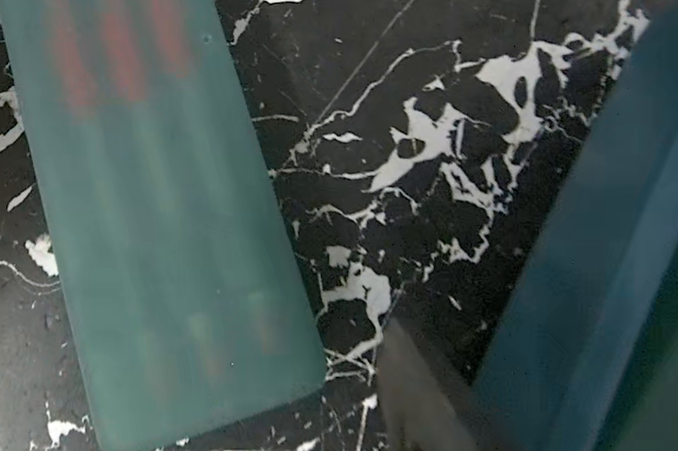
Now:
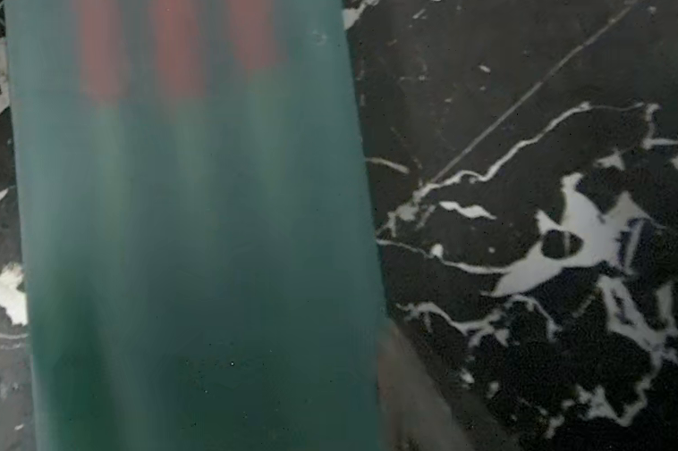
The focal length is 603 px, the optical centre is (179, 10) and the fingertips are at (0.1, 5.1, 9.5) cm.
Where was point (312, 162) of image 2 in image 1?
[223, 123]
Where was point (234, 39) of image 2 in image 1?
[156, 52]
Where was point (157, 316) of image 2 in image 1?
[138, 235]
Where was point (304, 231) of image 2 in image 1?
[220, 163]
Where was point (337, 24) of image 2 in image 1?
[221, 31]
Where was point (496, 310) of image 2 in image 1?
[374, 201]
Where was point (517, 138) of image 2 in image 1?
[368, 82]
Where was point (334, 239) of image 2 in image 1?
[245, 170]
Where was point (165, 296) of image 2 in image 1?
[141, 222]
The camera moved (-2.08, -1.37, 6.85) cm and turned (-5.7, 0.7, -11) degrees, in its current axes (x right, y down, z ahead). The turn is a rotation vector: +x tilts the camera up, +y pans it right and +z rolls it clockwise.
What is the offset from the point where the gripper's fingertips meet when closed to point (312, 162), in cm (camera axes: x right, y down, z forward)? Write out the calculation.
Match in image 1: (223, 123)
Lens distortion: small
Without the rotation = (223, 123) rotated by (5.7, -0.7, 11) degrees = (199, 68)
Shift in x = 199 - 312 = -113 px
Pixels from centre = 199 - 179 = 20 px
Depth = (focal length · move right - pixels from centre · move ahead) / shift = (603 · (-2.08) - 20 · 6.85) / (-113) = (-1254.24 - 137) / (-113) = -1391.24 / (-113) = 12.3 cm
Right of the camera ≈ 2.7 cm
Down from the camera ≈ 2.9 cm
From the fingertips = (right, down, depth) - fingertips = (2.7, 2.9, 12.3) - (0.1, 5.1, 9.5) = (2.6, -2.2, 2.8) cm
Between the fingers? no
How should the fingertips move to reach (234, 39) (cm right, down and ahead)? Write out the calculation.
Match in image 1: (156, 52)
Lens distortion: small
Without the rotation = (156, 52) rotated by (5.7, -0.7, 11) degrees = (147, -14)
Shift in x = 147 - 234 = -87 px
Pixels from centre = 147 - 179 = -32 px
Depth = (focal length · move right - pixels from centre · move ahead) / shift = (603 · (-2.08) - (-32) · 6.85) / (-87) = (-1254.24 - (-219.2)) / (-87) = -1035.04 / (-87) = 11.9 cm
Right of the camera = (x - centre x) · depth / focal length = (234 - 179) · 11.9 / 603 = 1.1 cm
Down from the camera = (y - centre y) · depth / focal length = (39 - 10) · 11.9 / 603 = 0.6 cm
From the fingertips = (right, down, depth) - fingertips = (1.1, 0.6, 11.9) - (0.1, 5.1, 9.5) = (1.0, -4.5, 2.4) cm
Between the fingers? no
